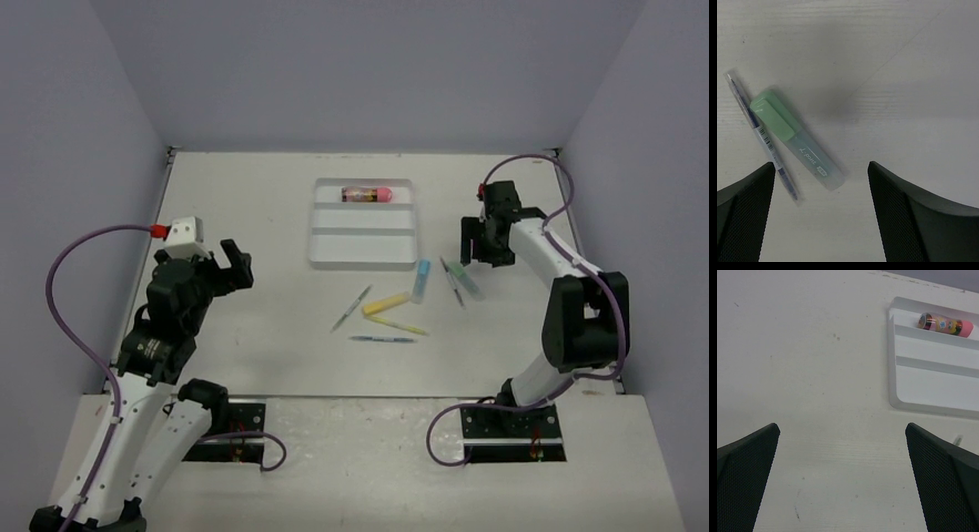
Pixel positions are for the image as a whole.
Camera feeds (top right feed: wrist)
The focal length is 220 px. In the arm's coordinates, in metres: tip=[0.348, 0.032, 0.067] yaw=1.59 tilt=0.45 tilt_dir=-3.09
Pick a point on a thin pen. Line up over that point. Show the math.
Thin pen: at (761, 136)
Where the gripper would land: (822, 127)
Gap right in the image: about -0.057 m
Gap up in the image: about -0.009 m
Image right, in the arm's axes = (cos(yaw), sin(yaw)) = (cos(1.59), sin(1.59)) = (-0.019, 1.000)
Image up, in the arm's axes = (-sin(yaw), cos(yaw)) = (-1.000, -0.019)
Move = gap right * image right + gap up * image up = -0.057 * (-0.019, 1.000) + (-0.009) * (-1.000, -0.019) = (0.010, -0.057) m
New position = tip + move = (0.348, 0.032) + (0.010, -0.057) = (0.358, -0.025) m
Distance to move = sqrt(0.010^2 + (-0.057)^2) = 0.058 m
Lined up already (within 0.02 m)? 0.058 >= 0.02, so no
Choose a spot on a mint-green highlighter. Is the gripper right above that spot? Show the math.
Mint-green highlighter: at (795, 140)
Where the gripper would land: (822, 127)
Gap right in the image: about -0.026 m
Gap up in the image: about -0.012 m
Image right, in the arm's axes = (cos(yaw), sin(yaw)) = (cos(1.59), sin(1.59)) = (-0.019, 1.000)
Image up, in the arm's axes = (-sin(yaw), cos(yaw)) = (-1.000, -0.019)
Move = gap right * image right + gap up * image up = -0.026 * (-0.019, 1.000) + (-0.012) * (-1.000, -0.019) = (0.012, -0.026) m
New position = tip + move = (0.348, 0.032) + (0.012, -0.026) = (0.360, 0.006) m
Distance to move = sqrt(0.012^2 + (-0.026)^2) = 0.029 m
Lined up (within 0.02 m)? 0.029 >= 0.02, so no
